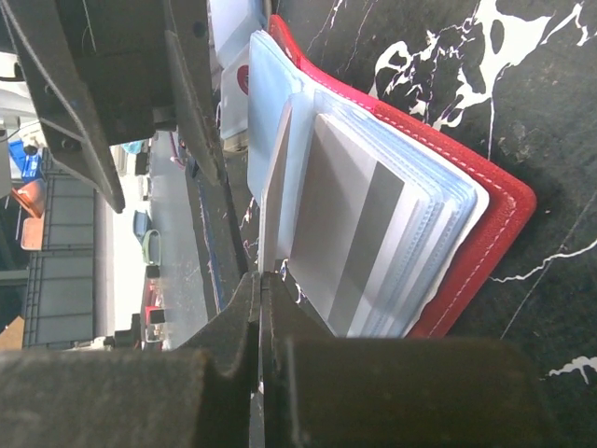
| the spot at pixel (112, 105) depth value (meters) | 0.218 |
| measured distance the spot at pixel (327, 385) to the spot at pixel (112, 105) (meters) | 0.228 |
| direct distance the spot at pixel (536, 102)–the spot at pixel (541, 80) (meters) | 0.006 |
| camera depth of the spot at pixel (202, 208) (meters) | 0.474 |
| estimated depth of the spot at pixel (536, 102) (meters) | 0.114 |
